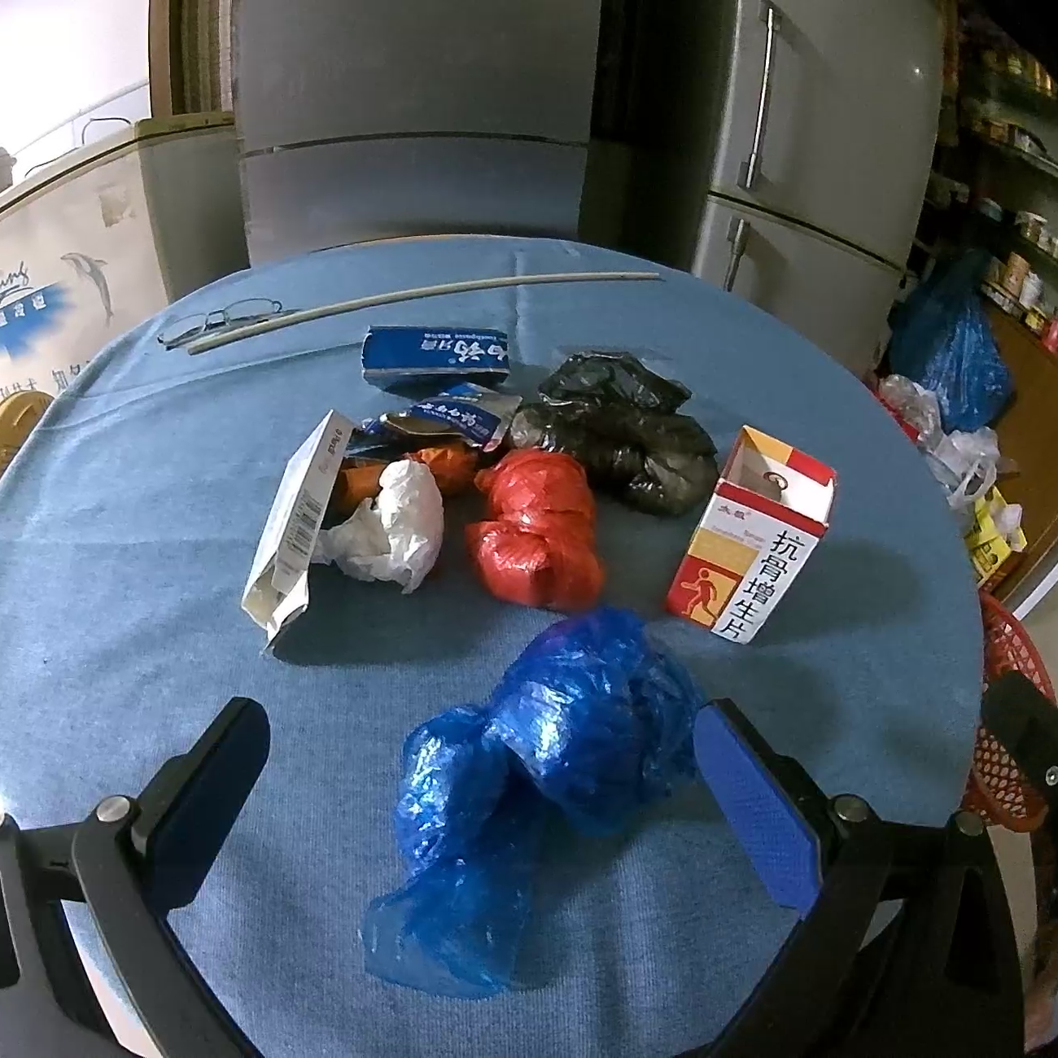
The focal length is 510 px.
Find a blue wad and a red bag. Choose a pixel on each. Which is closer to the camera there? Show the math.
Blue wad: at (585, 729), depth ≈ 13.2 cm
Red bag: at (535, 556), depth ≈ 20.6 cm
Comparison: 13.2 < 20.6
Closer: blue wad
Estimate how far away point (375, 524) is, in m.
0.235
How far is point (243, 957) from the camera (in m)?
0.131
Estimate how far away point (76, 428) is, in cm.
33.6
